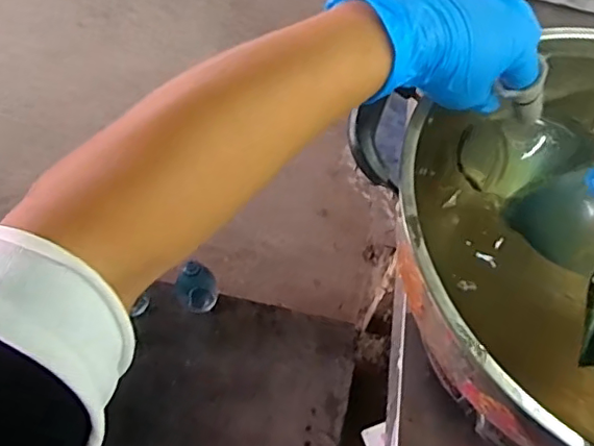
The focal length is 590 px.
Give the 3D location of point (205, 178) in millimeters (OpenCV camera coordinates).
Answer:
(-40, -19, 258)

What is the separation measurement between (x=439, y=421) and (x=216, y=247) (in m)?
0.880

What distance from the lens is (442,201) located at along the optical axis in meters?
0.465

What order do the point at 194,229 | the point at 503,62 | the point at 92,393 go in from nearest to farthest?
the point at 92,393
the point at 194,229
the point at 503,62

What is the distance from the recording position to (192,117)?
25.6 centimetres

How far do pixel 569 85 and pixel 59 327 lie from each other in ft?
1.470

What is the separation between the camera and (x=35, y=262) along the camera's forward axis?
220mm

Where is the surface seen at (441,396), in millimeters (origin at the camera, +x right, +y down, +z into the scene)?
(122, 147, 501)

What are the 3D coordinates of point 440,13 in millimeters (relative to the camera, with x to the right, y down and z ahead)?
(77, -113, 318)

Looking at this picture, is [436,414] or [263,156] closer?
[263,156]

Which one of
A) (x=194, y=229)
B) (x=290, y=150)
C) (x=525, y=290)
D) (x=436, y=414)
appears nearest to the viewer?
(x=194, y=229)

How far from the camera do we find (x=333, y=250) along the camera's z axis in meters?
1.327

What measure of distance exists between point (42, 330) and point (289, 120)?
0.142 meters

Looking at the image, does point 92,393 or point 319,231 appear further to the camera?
point 319,231

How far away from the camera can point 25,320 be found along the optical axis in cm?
20.9

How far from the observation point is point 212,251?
131.3cm

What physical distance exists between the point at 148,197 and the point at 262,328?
0.867 meters

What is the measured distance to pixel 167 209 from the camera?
0.812 feet

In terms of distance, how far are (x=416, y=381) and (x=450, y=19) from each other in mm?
306

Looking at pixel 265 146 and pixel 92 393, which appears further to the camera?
pixel 265 146

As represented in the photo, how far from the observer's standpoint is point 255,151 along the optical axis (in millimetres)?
272

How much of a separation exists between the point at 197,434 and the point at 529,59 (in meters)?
0.855

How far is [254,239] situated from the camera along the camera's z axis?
4.368 ft
